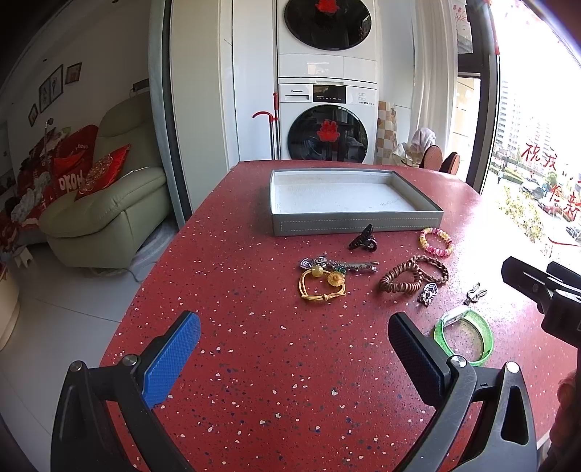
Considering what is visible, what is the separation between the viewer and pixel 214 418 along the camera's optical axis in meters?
0.132

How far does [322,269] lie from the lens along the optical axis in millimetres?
258

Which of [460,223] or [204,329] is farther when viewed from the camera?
[460,223]

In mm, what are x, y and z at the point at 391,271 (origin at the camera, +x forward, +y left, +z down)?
(248, -118, 27)

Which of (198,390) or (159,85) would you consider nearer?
(198,390)

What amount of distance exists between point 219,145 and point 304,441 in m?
1.164

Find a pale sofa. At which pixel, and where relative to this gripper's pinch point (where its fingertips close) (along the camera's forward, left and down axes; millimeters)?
[105, 214], offset (576, 809, -180)

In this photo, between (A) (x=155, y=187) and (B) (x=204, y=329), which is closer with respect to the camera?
(B) (x=204, y=329)

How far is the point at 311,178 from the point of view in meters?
0.486

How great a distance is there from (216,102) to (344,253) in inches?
39.53

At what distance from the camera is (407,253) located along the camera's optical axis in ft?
0.955

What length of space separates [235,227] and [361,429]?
326 mm

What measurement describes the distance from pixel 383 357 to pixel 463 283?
17.1 cm

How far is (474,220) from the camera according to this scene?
14.83 inches

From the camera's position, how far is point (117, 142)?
1.077 m

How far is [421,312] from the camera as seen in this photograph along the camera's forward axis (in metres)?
0.209

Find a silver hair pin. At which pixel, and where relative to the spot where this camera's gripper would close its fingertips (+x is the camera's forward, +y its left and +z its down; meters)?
(339, 266), offset (0.137, -0.057, -0.013)

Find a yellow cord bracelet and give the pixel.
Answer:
[322, 287]

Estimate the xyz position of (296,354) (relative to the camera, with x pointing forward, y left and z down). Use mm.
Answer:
(183, -3, 94)

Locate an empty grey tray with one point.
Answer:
[356, 223]

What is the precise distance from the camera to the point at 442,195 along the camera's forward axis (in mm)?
472
